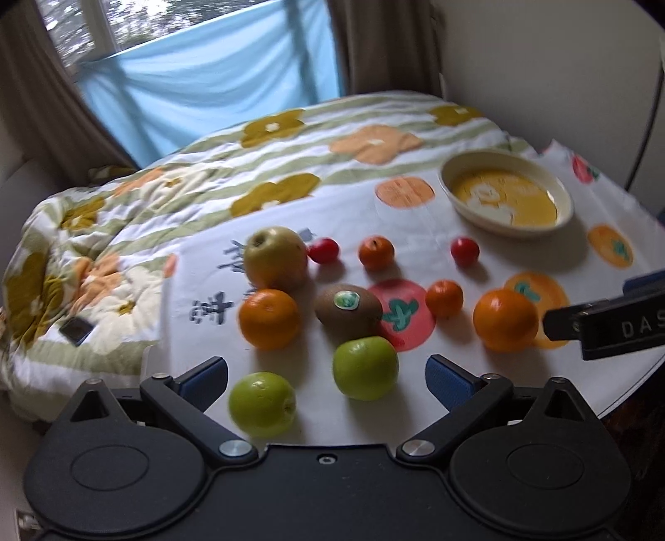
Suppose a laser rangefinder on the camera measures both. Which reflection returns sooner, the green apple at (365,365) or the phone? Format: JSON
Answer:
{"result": "the green apple"}
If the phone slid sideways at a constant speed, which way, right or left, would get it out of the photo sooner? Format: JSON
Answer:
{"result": "left"}
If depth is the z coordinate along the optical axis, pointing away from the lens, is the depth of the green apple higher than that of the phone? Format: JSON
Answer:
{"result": "no"}
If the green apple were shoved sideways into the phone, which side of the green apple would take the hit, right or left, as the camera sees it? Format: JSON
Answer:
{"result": "left"}
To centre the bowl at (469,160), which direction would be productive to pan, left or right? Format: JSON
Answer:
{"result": "right"}
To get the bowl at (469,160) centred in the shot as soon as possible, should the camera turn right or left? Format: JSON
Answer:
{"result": "right"}
